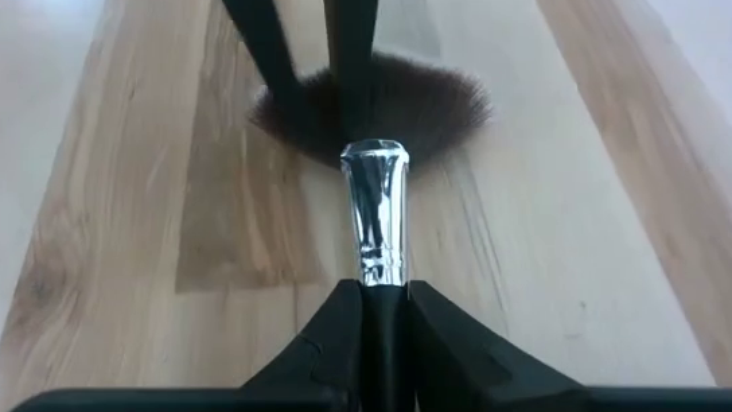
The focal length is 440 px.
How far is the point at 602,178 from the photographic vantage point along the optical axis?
0.13m

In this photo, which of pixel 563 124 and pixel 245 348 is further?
pixel 563 124

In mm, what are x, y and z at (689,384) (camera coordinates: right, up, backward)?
(75, -42, -104)

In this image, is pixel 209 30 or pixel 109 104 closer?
pixel 109 104

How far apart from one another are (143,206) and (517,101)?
123 millimetres

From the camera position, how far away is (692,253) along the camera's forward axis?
12.2cm

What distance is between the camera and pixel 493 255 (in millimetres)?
120

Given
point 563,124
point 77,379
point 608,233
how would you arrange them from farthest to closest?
point 563,124, point 608,233, point 77,379

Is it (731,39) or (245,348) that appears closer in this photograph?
(245,348)

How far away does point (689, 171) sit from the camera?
0.14 meters

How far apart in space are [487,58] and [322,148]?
7.4cm

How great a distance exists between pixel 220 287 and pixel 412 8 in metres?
0.13

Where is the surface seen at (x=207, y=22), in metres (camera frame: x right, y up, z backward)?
(-0.061, 0.070, -0.167)

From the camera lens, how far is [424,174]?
133 millimetres

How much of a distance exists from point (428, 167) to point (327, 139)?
1.26 inches

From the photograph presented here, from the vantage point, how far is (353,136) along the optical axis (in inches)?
4.86

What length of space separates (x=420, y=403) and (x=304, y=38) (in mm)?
131

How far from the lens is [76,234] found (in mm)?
119

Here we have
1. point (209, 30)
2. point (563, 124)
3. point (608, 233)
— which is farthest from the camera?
point (209, 30)

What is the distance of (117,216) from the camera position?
0.12 meters

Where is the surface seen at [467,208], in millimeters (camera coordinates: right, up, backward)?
(29, -1, -127)

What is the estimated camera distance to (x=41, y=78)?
149 mm

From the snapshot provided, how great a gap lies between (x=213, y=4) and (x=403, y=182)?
4.53 inches
